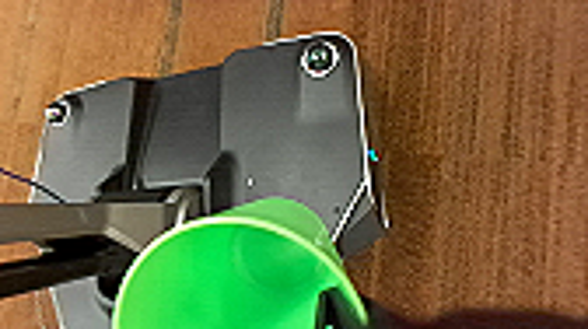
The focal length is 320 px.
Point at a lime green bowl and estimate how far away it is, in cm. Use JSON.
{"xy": [236, 271], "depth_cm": 17.7}
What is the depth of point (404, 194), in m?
0.682
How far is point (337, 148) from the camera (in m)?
0.459
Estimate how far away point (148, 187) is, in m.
0.556
